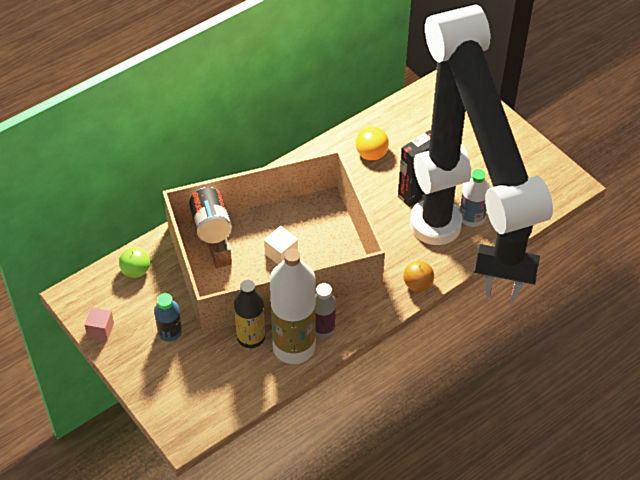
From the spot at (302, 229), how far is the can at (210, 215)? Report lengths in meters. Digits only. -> 0.25
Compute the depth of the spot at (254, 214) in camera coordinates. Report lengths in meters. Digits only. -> 2.80
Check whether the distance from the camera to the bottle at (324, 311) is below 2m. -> No.
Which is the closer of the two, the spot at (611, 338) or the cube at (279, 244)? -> cube at (279, 244)
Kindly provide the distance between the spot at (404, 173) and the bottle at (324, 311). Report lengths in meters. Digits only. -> 0.41
